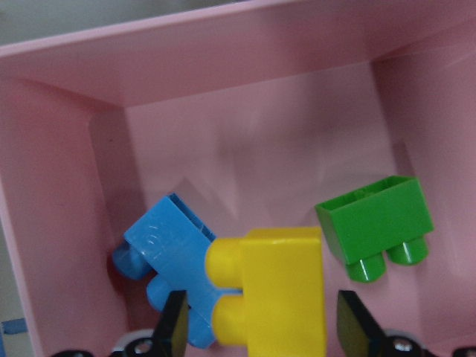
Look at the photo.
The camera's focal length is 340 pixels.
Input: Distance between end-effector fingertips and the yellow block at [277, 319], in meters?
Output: Approximately 0.015 meters.
